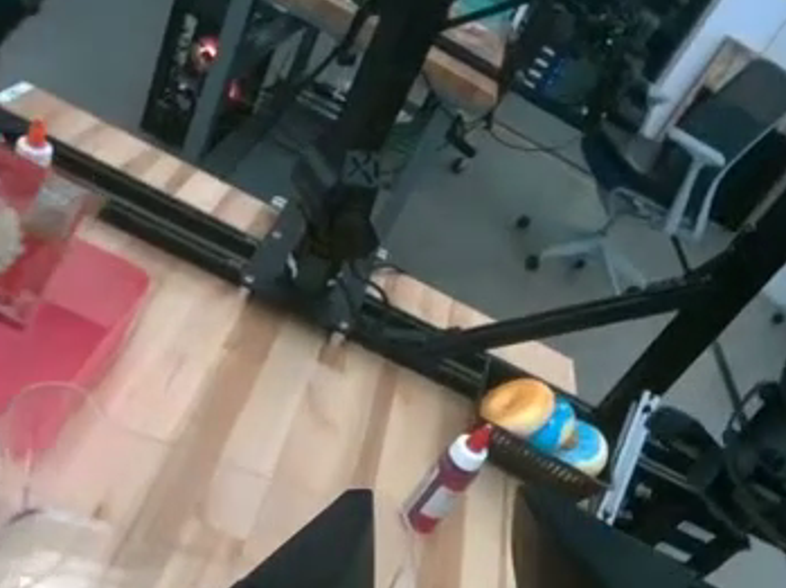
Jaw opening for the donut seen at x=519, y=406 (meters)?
0.062 m
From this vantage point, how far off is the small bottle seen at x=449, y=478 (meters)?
0.591 m
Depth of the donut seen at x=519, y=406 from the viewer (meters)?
0.713 m
